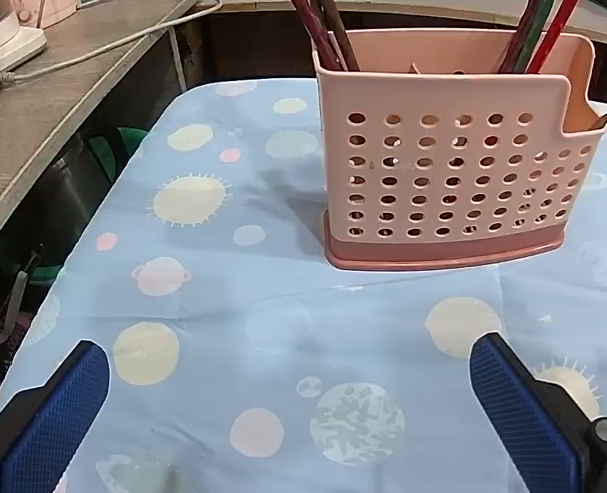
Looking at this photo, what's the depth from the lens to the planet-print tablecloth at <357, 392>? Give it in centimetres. 24.9 cm
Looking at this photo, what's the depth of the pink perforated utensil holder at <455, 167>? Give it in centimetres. 24.2 cm
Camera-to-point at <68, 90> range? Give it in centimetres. 38.6 cm
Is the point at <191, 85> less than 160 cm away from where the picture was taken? yes
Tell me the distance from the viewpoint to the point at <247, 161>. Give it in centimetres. 39.5 cm
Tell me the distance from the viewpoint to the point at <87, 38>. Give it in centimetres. 47.9 cm
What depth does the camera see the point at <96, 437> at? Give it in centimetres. 23.1 cm
